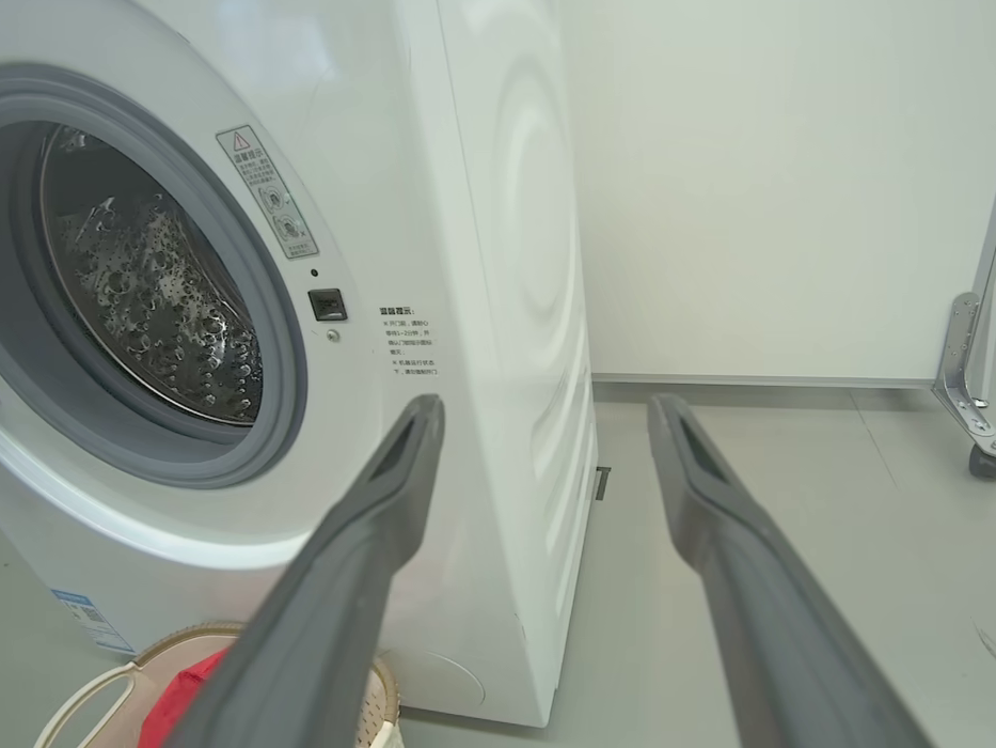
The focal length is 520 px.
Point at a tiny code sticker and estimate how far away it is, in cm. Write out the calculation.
Location: (410, 338)
Edge pixels: (404, 306), (416, 375)
Span in the image = √((416 − 404)² + (375 − 306)²) = 70 px
True span ≈ 4.2 cm
Depth = focal length × true span ÷ span in the image = 520 × 4.2 ÷ 70 = 31.2 cm
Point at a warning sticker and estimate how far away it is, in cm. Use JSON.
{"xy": [239, 140], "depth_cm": 29.2}
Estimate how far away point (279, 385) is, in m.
0.37
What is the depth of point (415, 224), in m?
0.28
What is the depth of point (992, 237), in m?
0.73
